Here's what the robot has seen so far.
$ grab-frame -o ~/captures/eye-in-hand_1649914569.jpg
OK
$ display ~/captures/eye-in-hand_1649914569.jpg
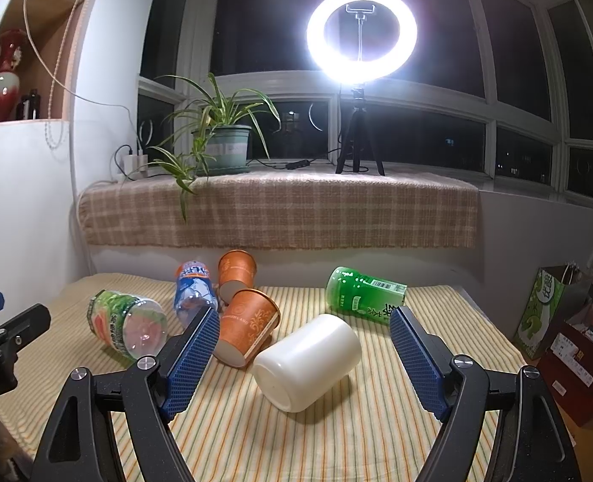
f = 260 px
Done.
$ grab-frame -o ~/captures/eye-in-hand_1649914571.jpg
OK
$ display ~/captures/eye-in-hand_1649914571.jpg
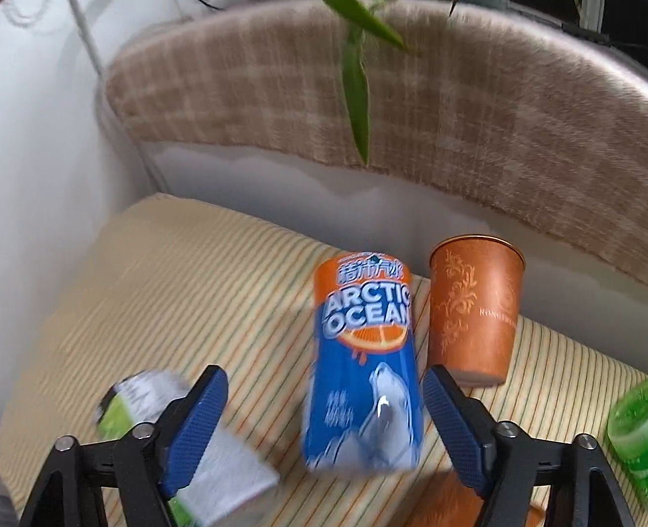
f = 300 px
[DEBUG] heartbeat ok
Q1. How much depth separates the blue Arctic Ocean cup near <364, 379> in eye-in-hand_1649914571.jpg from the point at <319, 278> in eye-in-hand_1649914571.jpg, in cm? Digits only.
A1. 5.2

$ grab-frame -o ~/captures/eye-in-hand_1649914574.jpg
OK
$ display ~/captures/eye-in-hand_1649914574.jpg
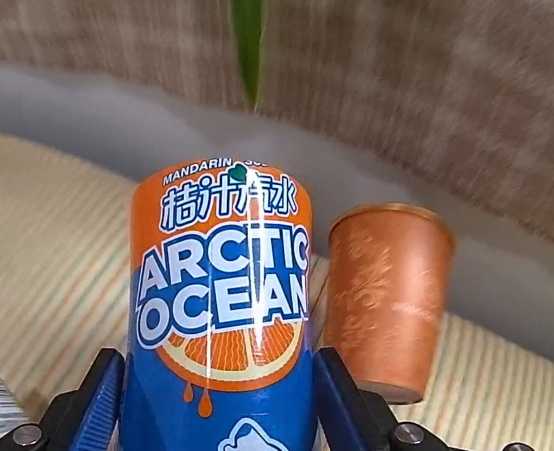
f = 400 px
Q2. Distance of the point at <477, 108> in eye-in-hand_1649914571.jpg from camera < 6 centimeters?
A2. No.

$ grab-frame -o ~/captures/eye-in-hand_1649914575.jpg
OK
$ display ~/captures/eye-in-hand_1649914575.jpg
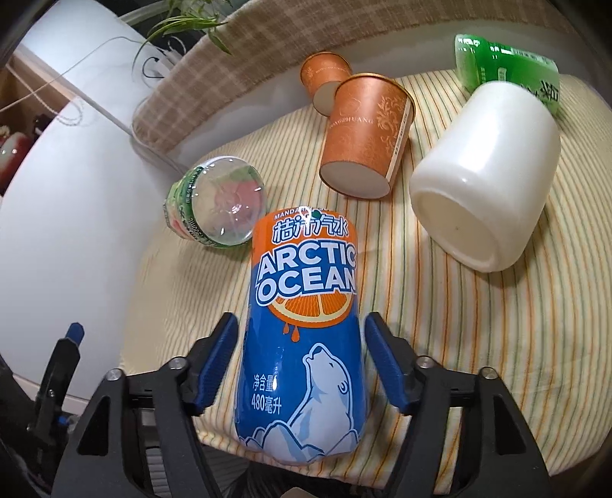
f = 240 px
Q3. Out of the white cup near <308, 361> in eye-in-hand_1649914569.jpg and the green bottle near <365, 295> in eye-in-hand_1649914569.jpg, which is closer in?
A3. white cup

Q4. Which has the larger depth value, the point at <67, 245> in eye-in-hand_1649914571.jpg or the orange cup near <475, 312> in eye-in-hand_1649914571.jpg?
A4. point at <67, 245> in eye-in-hand_1649914571.jpg

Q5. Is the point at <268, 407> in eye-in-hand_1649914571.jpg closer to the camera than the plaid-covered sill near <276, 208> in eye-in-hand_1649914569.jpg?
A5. Yes.

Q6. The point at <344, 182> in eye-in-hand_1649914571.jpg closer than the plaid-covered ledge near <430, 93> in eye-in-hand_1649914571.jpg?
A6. No.

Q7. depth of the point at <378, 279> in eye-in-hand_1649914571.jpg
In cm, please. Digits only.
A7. 17.0

